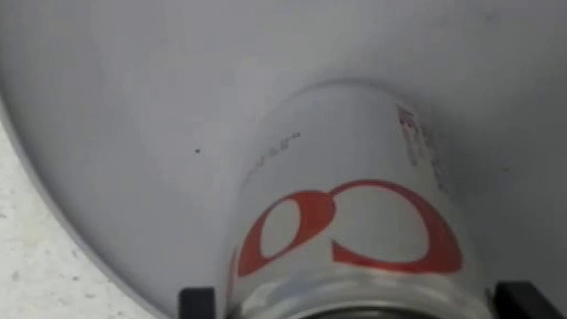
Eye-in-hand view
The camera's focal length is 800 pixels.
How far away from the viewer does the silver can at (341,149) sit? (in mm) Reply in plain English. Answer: About 191 mm from the camera.
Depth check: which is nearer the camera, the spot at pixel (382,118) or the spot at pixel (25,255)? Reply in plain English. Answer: The spot at pixel (382,118) is closer.
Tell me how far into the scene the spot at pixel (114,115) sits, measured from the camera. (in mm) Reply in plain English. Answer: 233 mm, roughly.
